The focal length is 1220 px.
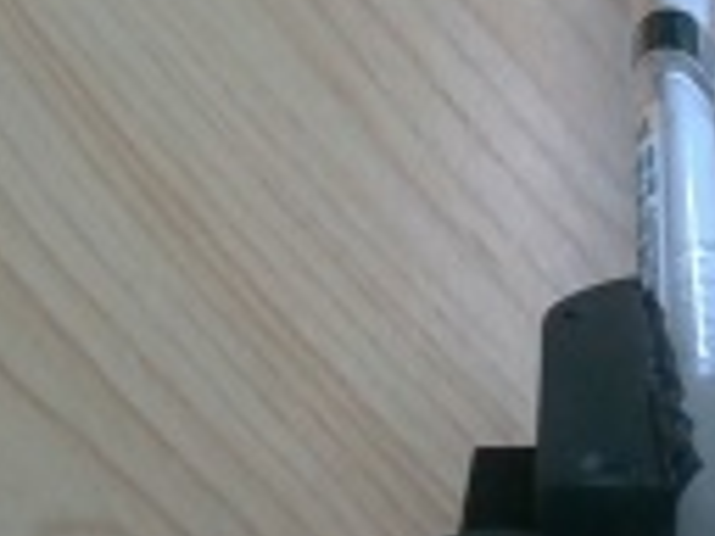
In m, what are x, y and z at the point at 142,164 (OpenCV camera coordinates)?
(-0.026, -0.013, 0.164)

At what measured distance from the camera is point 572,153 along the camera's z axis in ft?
0.486

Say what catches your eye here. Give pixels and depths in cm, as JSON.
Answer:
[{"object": "pen", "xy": [689, 147], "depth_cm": 9.6}]

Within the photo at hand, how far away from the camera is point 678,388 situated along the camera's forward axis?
8.5 centimetres

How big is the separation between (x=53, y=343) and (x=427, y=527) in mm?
52

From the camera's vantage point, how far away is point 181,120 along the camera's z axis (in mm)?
166

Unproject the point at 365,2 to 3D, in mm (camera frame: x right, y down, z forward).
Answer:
(2, -36, 169)

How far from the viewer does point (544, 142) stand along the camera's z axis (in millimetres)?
150

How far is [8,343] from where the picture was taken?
6.13 inches

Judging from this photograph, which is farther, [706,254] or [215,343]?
[215,343]

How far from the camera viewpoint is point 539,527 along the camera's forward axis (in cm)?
7.3

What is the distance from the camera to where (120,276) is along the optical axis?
156 mm

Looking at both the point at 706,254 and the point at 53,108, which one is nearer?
the point at 706,254

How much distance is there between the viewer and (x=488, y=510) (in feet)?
0.258

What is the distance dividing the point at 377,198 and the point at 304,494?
3.8 centimetres

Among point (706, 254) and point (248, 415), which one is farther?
point (248, 415)

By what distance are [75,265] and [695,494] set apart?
9.4 cm

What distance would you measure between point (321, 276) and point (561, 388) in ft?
0.228
